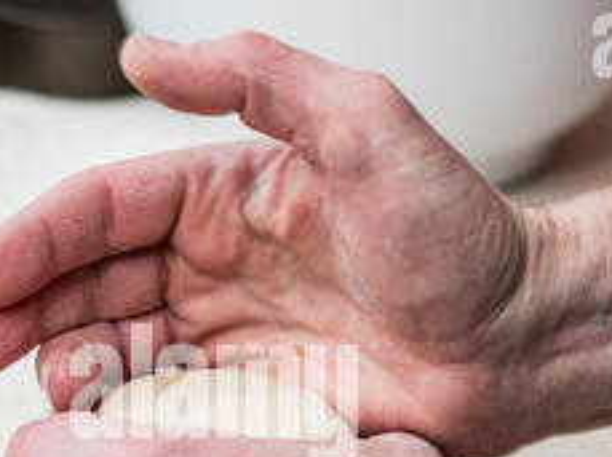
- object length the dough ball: 0.074 m
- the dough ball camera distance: 0.617 m
